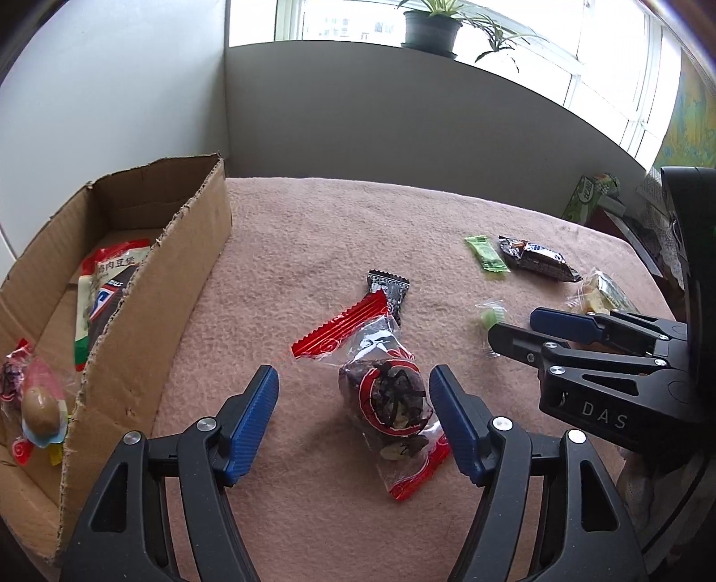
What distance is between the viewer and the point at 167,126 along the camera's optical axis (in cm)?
33.3

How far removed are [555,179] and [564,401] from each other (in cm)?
93.2

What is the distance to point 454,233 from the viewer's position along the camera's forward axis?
234 millimetres

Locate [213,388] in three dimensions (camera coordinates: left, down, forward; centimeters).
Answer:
(7.1, 4.6, 12.2)

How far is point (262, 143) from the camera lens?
24.42 inches

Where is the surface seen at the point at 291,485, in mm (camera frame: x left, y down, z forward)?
(27, 82, 97)

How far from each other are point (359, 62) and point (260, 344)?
0.663 meters

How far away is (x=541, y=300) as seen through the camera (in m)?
0.191

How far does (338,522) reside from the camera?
0.287 feet

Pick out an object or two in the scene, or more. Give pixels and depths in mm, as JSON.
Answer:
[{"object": "cardboard box", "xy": [134, 287], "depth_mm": 83}]

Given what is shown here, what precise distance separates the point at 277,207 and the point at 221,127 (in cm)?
53.6

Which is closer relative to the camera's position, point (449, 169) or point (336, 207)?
point (336, 207)

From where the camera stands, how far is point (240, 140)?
608 mm

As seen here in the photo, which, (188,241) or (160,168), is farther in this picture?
(160,168)

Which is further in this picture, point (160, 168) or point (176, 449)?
point (160, 168)

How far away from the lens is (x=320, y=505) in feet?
0.303

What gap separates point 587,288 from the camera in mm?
165

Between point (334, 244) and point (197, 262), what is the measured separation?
100mm
